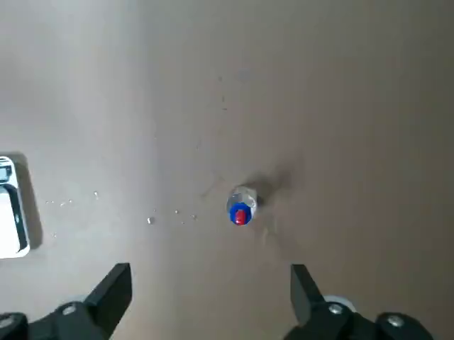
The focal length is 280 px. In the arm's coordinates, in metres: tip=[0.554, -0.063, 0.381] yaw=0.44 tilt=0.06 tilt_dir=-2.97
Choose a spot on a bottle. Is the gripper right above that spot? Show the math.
Bottle: at (242, 203)
Where the gripper would land: (236, 180)
Offset right in the picture ≈ 0.012 m
Offset up in the picture ≈ -0.024 m
Picture right, in the arm's axes = (cos(yaw), sin(yaw)) = (cos(0.44), sin(0.44)) = (0.905, 0.426)
Picture up, in the arm's axes = (-sin(yaw), cos(yaw)) = (-0.426, 0.905)
Move = offset right * picture right + offset up * picture up = 0.012 * (0.905, 0.426) + (-0.024) * (-0.426, 0.905) = (0.021, -0.017) m
New position = tip + move = (0.554, -0.063) + (0.021, -0.017) = (0.575, -0.080) m
Length of the move = sqrt(0.021^2 + (-0.017)^2) = 0.027 m
Lined up (within 0.02 m)? 0.027 >= 0.02, so no
